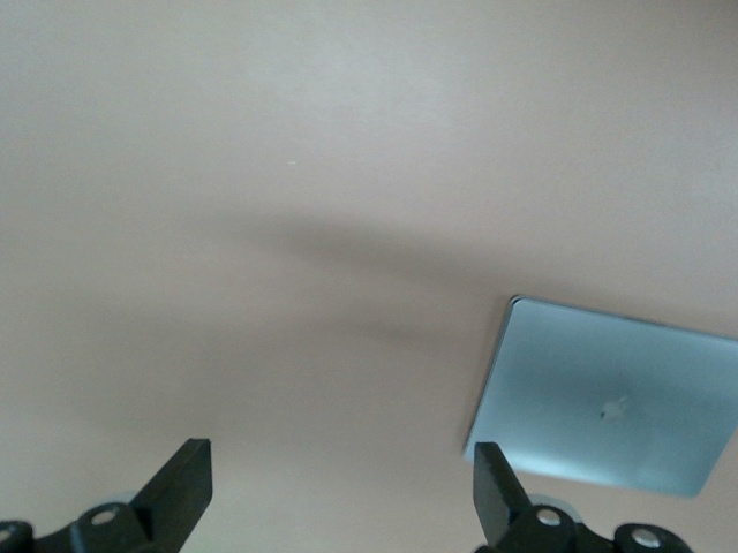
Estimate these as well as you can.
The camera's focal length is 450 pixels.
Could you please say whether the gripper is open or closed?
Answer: It is open
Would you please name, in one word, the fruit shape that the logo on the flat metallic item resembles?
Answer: Apple
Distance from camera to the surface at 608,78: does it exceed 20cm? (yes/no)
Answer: Yes.
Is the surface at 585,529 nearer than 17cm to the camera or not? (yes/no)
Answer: Yes.
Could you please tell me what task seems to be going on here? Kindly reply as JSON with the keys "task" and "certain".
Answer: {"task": "possibly approaching the flat metallic device on the surface", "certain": false}
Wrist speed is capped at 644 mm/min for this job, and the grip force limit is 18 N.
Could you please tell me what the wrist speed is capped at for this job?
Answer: 644 mm/min
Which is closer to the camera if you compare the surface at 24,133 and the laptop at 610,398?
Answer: The surface at 24,133.
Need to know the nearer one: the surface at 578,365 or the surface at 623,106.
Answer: The surface at 623,106.
